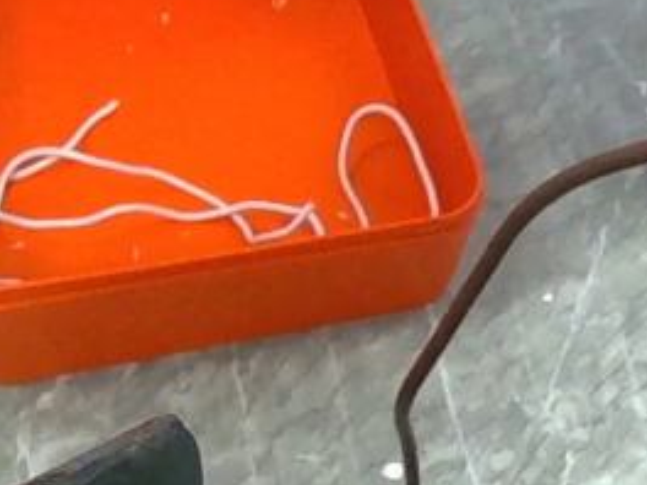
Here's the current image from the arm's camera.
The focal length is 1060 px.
Looking at this photo, what's the depth of the point at 234,82 in cm?
Answer: 45.3 cm
What is the depth value of the point at 224,317 in cm?
Answer: 37.5 cm
Please report the distance between the lens and the point at 439,402. I need it in cm.
Answer: 38.5 cm
Please tell me the depth of the point at 496,297 as seen from the camera. I need it in cm.
Answer: 41.3 cm
What is the depth value of the point at 224,84 in cm?
Answer: 45.2 cm
